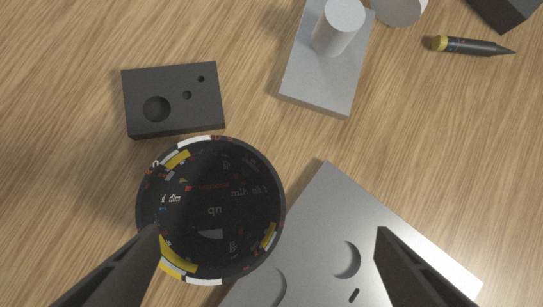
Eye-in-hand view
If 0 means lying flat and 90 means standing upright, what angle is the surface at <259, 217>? 71 deg
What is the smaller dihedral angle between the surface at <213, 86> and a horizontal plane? 0 deg
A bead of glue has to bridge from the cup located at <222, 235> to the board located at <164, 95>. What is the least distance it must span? 3 centimeters
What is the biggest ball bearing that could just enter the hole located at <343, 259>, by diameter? 3 centimeters
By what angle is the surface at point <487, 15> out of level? 90 deg
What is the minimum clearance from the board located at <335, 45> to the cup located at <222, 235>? 7 centimeters
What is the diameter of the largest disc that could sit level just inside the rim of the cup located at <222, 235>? 8 centimeters
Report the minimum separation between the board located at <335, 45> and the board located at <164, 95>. 5 centimeters
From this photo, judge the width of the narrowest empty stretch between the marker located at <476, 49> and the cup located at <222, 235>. 21 centimeters
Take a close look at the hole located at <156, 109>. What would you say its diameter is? 2 centimeters
